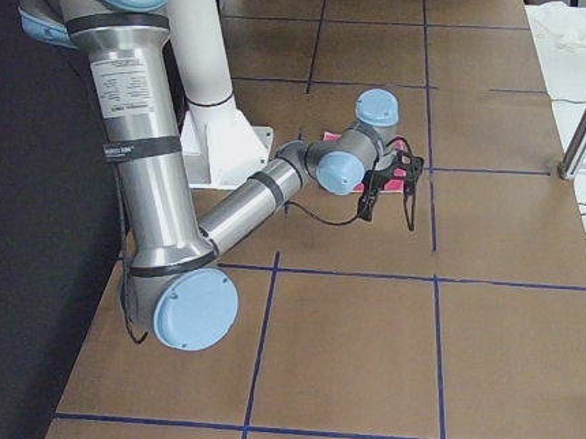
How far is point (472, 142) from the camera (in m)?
1.540
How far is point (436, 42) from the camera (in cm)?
186.7
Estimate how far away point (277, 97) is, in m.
1.656
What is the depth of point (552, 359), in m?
1.115
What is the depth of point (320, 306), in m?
1.193
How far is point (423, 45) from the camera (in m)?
1.856
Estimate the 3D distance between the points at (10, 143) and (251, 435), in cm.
72.1
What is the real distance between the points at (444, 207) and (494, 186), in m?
0.173
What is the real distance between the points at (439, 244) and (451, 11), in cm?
121.1
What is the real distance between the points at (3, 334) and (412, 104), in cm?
130.9
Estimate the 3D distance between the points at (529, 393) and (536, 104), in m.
1.027
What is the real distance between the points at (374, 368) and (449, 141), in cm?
80.7
